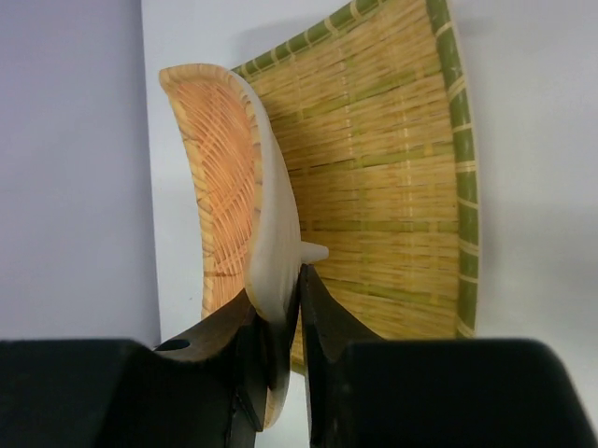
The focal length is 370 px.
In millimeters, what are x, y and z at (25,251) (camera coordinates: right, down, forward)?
(-340, 31, 451)

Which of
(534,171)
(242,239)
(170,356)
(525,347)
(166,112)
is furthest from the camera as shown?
(166,112)

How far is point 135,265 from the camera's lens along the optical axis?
546 millimetres

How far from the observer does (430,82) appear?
0.505ft

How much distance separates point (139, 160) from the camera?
1.698 ft

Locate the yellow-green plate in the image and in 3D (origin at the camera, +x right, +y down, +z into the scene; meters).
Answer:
[392, 168], at (0.044, -0.028, 0.179)

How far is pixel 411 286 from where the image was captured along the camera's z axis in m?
0.177

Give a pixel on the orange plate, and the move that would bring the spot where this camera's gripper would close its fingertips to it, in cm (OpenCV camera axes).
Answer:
(229, 187), offset (-4.3, -4.6, 10.3)

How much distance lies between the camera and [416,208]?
0.172m

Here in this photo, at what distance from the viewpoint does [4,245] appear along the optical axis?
1.430ft

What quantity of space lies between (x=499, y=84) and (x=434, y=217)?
0.240 feet

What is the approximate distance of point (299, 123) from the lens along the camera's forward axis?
22.2 cm

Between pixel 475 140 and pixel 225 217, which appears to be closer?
pixel 475 140

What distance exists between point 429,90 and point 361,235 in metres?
0.079

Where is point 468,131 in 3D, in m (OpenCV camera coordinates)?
(0.067, -0.038, 0.146)

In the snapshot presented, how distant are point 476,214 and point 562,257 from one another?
0.169 ft

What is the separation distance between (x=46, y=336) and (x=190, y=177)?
0.993 feet

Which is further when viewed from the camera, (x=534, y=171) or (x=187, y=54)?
(x=187, y=54)

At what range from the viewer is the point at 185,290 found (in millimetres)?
465
